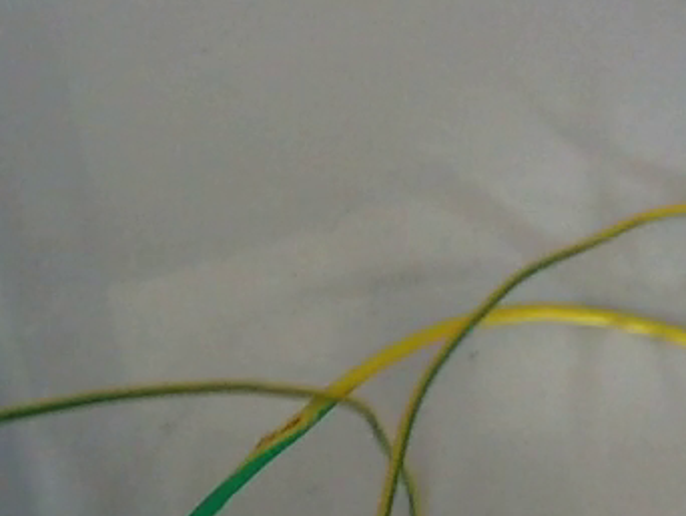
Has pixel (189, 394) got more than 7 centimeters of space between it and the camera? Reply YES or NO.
YES.

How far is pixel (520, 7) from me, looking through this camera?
Roughly 15.3 centimeters.

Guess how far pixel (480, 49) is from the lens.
Roughly 15.2 centimeters.

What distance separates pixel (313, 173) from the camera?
Roughly 15.1 centimeters.

